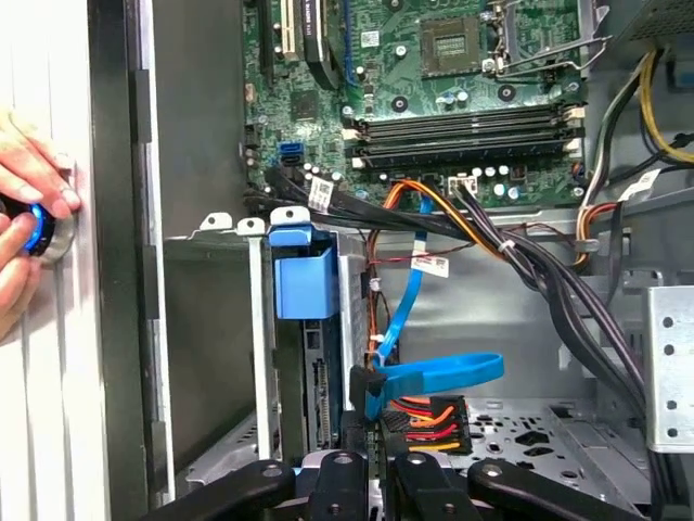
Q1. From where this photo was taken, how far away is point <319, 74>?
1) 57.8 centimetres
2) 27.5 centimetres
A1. 2

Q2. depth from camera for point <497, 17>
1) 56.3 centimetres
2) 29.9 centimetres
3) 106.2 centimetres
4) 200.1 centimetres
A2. 2

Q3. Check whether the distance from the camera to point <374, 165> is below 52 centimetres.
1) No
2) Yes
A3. 2

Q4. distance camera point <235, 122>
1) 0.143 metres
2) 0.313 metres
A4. 2

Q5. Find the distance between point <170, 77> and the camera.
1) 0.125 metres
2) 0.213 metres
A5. 2

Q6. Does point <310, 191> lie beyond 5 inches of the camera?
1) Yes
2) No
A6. 1

